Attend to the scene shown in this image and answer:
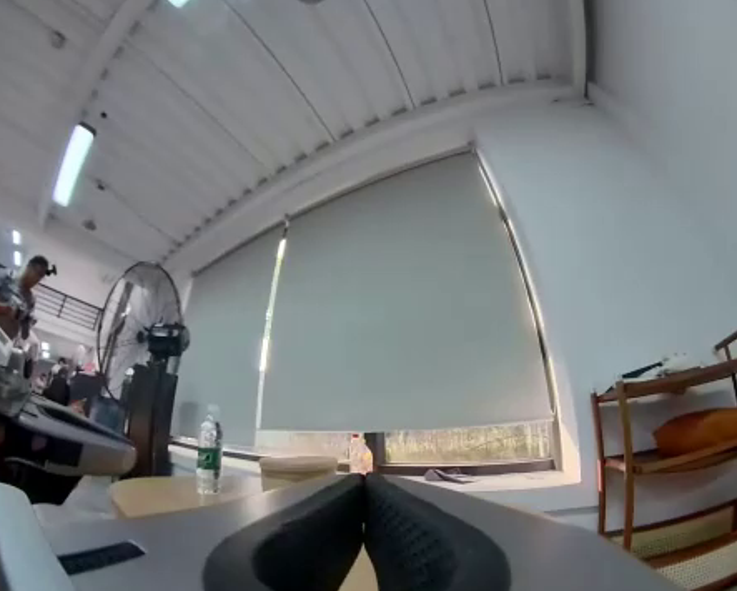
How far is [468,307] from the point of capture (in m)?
1.382

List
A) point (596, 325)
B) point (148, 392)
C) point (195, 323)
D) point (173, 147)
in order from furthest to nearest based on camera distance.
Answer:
1. point (195, 323)
2. point (173, 147)
3. point (148, 392)
4. point (596, 325)

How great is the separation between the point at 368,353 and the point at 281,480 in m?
1.032

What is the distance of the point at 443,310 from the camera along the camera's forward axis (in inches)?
56.53

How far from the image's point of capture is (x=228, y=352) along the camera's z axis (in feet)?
7.153

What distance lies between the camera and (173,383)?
1936mm

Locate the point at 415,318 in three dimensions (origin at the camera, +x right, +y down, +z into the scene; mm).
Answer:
(278, 135, 1490)

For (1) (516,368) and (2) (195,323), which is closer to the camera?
(1) (516,368)

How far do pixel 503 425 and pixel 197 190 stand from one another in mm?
3629

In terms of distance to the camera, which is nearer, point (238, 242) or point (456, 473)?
point (456, 473)

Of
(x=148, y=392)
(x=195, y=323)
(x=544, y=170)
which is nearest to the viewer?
(x=544, y=170)

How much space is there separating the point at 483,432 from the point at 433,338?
1.889 ft

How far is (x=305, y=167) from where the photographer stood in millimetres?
2398

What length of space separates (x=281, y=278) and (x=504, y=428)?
2.071 meters

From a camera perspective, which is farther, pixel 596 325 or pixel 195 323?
pixel 195 323

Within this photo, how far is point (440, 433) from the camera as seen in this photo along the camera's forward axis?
1.211 meters

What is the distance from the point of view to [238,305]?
242.5cm

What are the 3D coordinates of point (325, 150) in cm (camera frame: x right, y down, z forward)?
(-41.4, -143.1, 237.0)

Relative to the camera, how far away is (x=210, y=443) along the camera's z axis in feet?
1.722

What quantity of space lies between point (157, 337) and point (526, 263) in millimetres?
2077

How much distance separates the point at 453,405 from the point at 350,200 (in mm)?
1949

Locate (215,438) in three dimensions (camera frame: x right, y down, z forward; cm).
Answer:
(-41.2, 36.5, 53.8)

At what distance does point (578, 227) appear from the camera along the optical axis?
1.097 meters
